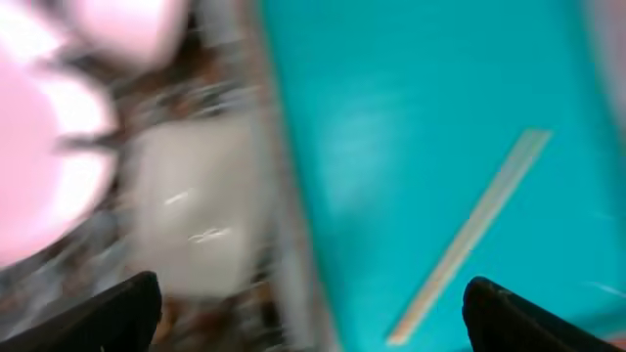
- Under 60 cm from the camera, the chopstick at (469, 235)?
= Yep.
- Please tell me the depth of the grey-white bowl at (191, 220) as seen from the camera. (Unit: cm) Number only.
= 15.8
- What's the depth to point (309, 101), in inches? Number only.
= 11.4
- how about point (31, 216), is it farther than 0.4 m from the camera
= Nope.
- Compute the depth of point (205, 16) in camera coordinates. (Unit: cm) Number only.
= 28.3
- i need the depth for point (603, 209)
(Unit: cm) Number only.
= 29.8
